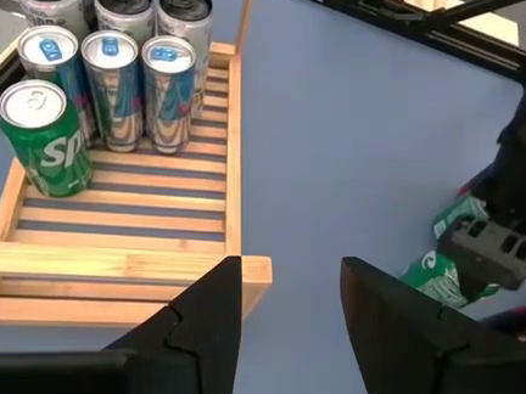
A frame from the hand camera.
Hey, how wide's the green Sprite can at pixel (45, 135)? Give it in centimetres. ~6.4 cm
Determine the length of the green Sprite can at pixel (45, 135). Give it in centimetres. ~12.4 cm
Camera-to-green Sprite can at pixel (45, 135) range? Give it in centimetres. ~34.1 cm
